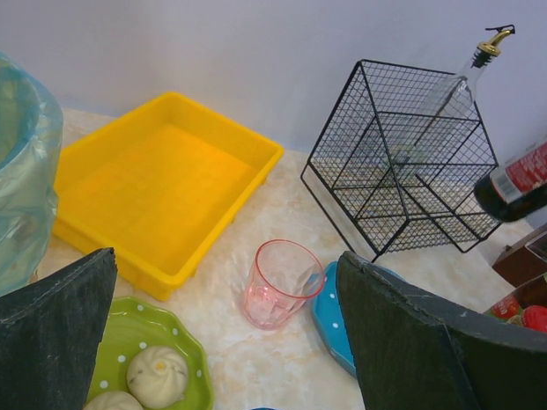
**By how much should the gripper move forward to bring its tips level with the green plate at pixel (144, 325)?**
Around 9.3 centimetres

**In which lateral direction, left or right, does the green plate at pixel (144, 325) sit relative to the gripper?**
Left

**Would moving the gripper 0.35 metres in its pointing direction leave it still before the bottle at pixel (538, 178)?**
No

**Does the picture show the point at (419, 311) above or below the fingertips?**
Below

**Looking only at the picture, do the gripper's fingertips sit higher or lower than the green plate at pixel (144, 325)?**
Higher

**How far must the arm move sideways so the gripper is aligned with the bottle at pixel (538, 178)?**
Right by 33.9 centimetres

